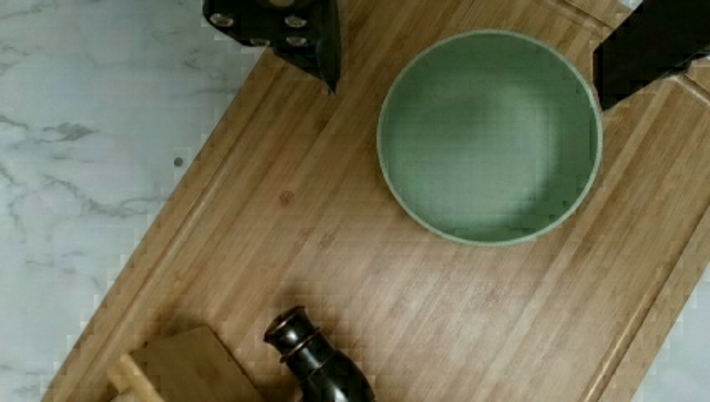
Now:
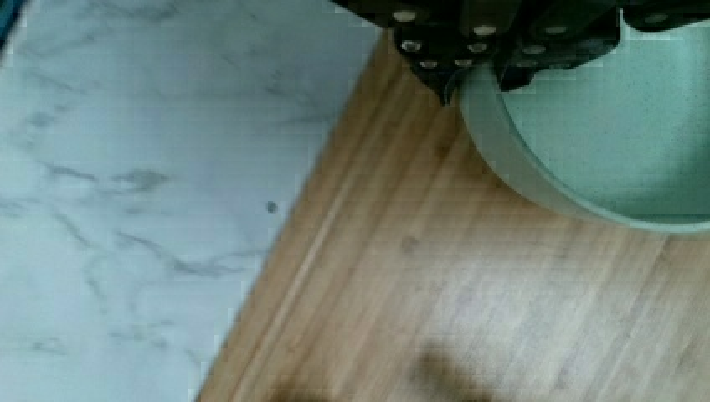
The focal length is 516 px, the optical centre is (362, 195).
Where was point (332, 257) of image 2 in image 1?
[222, 203]
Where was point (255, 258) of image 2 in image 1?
[160, 204]
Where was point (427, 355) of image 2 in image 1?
[292, 287]
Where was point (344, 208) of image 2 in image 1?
[235, 164]
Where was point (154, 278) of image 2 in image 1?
[71, 215]
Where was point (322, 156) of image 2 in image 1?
[222, 120]
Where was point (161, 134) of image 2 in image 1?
[90, 94]
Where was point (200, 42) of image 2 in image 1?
[131, 20]
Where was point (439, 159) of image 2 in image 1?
[317, 131]
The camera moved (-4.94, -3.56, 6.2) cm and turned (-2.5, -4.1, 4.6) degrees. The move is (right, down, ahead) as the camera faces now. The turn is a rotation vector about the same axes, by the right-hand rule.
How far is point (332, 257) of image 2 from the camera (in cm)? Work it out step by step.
Match in image 1: (222, 203)
Lens distortion: small
Corrected for the turn = (222, 203) rotated by (2.5, 4.1, -4.6) degrees = (261, 190)
Parallax in x = 261 - 332 = -71 px
Pixels from centre = 261 - 362 = -101 px
Depth = (focal length * move right - pixels from centre * move ahead) / parallax = (516 * (-4.94) - (-101) * 6.2) / (-71) = (-2549.04 - (-626.2)) / (-71) = -1922.84 / (-71) = 27.1 cm
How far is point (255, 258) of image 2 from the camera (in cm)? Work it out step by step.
Match in image 1: (160, 204)
Lens distortion: small
Corrected for the turn = (160, 204) rotated by (2.5, 4.1, -4.6) degrees = (202, 196)
Parallax in y = 196 - 258 = -62 px
Pixels from centre = 196 - 195 = 1 px
Depth = (focal length * move down - pixels from centre * move ahead) / parallax = (516 * (-3.56) - 1 * 6.2) / (-62) = (-1836.96 - 6.2) / (-62) = -1843.16 / (-62) = 29.7 cm
